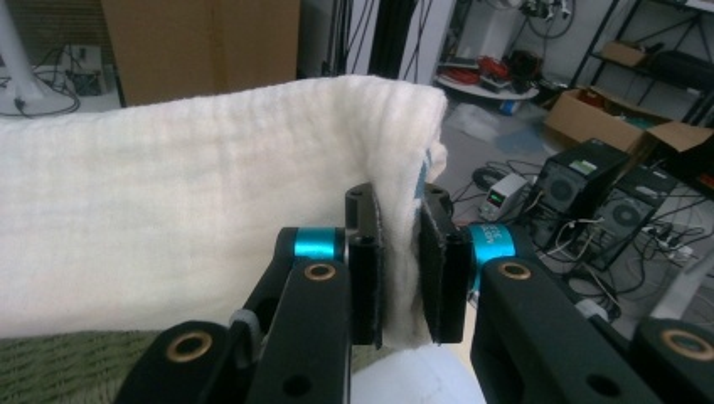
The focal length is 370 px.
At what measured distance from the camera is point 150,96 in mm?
1531

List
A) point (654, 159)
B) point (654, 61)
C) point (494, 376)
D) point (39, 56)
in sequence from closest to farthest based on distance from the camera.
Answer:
1. point (494, 376)
2. point (39, 56)
3. point (654, 159)
4. point (654, 61)

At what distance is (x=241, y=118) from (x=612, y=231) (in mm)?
1556

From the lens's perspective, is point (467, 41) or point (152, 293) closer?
point (152, 293)

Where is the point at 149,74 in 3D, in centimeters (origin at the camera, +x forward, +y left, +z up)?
(148.6, 84.6, 52.4)

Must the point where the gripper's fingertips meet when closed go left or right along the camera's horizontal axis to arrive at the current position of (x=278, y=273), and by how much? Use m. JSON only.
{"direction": "left", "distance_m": 0.025}

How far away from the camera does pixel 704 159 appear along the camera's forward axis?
202.8 cm

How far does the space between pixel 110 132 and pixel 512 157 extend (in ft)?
7.296

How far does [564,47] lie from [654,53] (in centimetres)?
55.2

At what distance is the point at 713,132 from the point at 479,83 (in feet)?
4.279

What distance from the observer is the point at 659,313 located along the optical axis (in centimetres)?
122.0

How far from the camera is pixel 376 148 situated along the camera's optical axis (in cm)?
11.2

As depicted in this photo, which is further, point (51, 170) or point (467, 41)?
point (467, 41)

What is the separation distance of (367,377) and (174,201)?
0.235 meters

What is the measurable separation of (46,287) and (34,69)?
227.1cm

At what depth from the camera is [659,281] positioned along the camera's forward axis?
1.444m

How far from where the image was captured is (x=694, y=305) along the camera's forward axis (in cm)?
137.0

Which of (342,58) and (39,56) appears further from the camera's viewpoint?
(39,56)

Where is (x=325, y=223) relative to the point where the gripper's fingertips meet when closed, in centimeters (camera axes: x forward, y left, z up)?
(4.3, 2.2, 0.0)

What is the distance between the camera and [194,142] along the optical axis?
16.6cm

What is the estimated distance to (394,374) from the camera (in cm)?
32.1

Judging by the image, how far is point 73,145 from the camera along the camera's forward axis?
162 millimetres

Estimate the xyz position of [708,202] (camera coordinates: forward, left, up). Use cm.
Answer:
(201.8, -195.8, 0.0)

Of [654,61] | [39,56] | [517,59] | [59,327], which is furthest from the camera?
[517,59]

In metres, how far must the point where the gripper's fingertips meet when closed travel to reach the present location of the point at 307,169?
0.058

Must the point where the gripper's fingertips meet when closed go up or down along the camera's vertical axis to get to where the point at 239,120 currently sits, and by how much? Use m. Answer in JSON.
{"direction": "up", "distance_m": 0.046}

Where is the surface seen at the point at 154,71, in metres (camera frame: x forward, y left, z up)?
(1.489, 0.827, 0.539)
